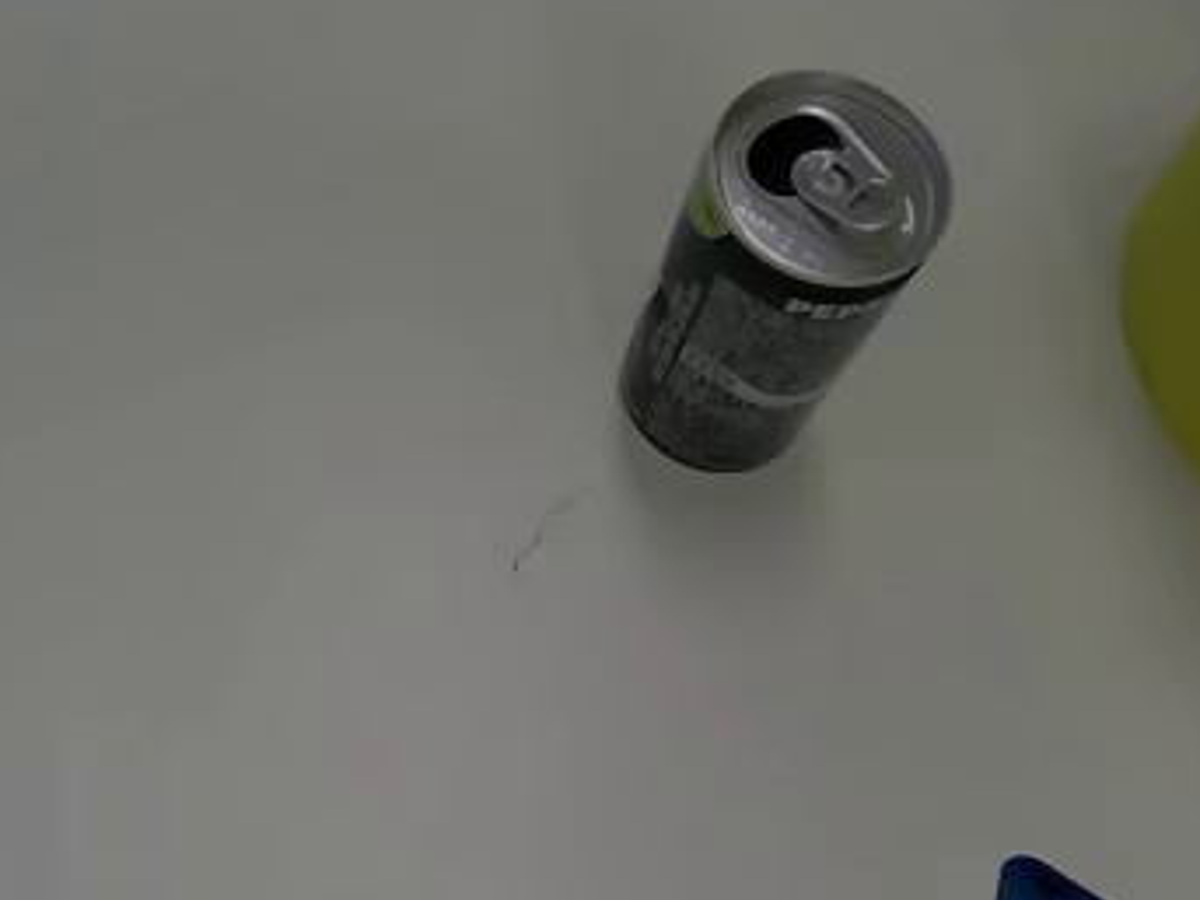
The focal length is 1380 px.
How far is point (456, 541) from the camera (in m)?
0.347
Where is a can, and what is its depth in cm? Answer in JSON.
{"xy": [795, 229], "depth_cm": 27.8}
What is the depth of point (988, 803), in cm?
34.2
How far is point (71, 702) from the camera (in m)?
0.319
